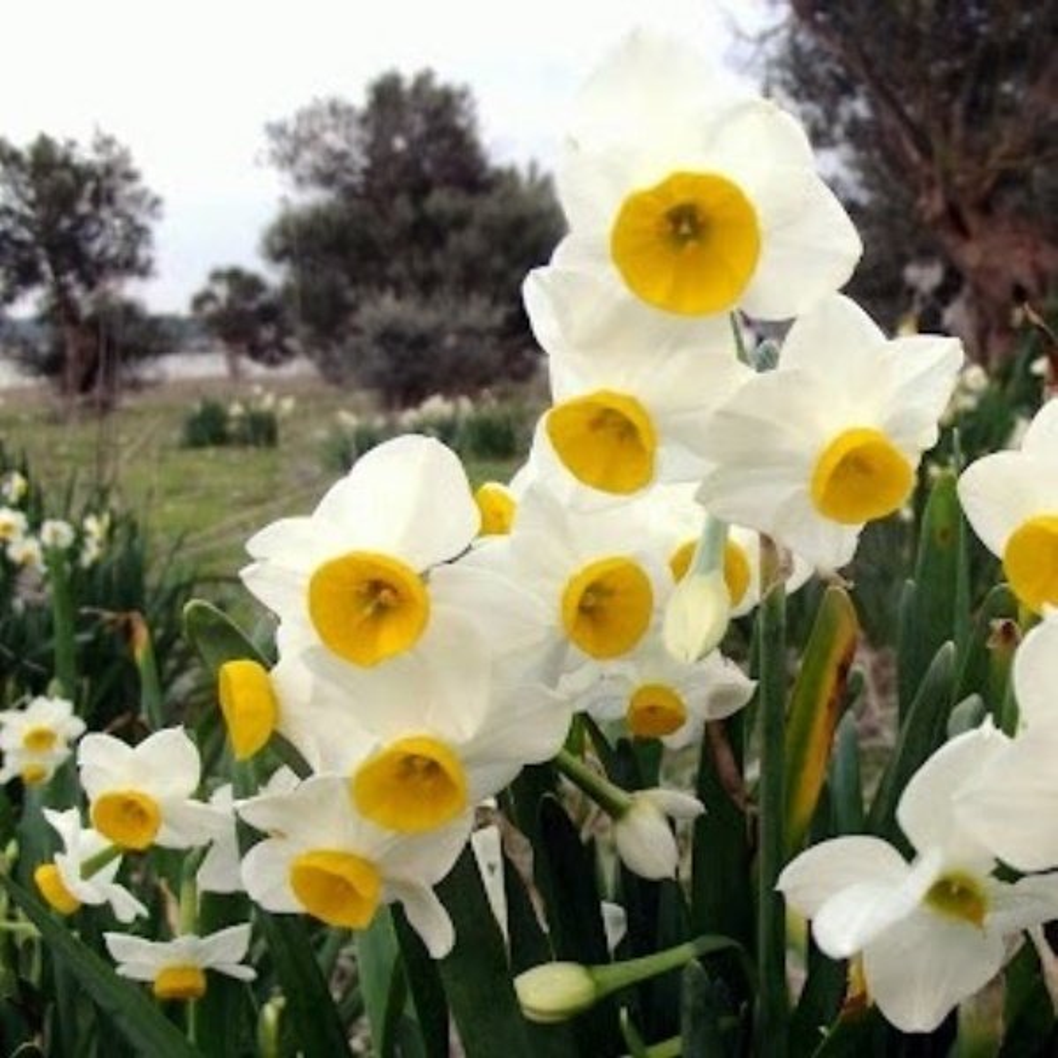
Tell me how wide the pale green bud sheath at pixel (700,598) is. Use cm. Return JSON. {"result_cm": 0.8}
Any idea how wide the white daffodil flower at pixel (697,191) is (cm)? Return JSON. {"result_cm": 4.1}
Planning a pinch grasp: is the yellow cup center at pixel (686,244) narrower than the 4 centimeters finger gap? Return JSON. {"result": true}
